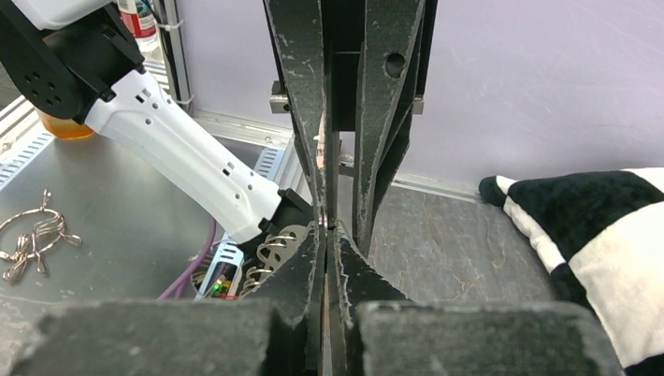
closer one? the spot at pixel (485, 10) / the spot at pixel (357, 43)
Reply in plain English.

The nearer one is the spot at pixel (357, 43).

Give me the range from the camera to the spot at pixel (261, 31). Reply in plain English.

The depth is 62.5 cm.

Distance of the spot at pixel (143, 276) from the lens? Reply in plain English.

About 52.4 cm from the camera.

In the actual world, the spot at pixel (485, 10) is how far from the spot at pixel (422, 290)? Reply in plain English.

Approximately 39.5 cm.

